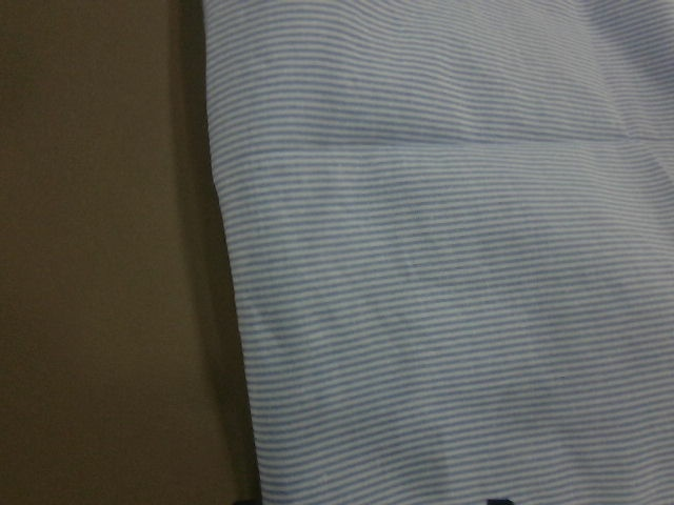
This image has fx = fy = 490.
- please estimate depth for the spot at pixel (173,45)
In centimetres, please.
- The distance from the camera to the spot at pixel (173,45) comes out to 17.3 cm.
- In this photo, does the spot at pixel (45,223) lie less than 26 cm from the point the shot was taken from?
- Yes
- So how far away from us is the spot at pixel (211,316) in this picture (centimetres)?
- The camera sees the spot at pixel (211,316) at a depth of 16.0 cm.
- Can you estimate how far the spot at pixel (173,45) is from the spot at pixel (43,461) (centimetres)?
- The spot at pixel (173,45) lies at a distance from the spot at pixel (43,461) of about 14.0 cm.
- The spot at pixel (239,99) is how far from the camera (centimetres)?
- The spot at pixel (239,99) appears at a camera distance of 15.8 cm.
- I'd like the distance from the camera to the spot at pixel (43,461). In centimetres, please.
- The distance from the camera to the spot at pixel (43,461) is 13.7 cm.
- Find the depth of the spot at pixel (42,130). In centimetres, please.
- Measured from the camera, the spot at pixel (42,130) is 15.4 cm away.
- How far off is the spot at pixel (470,470) from whoever took this picture (centimetres)?
- Along the camera's viewing axis, the spot at pixel (470,470) is 15.5 cm out.
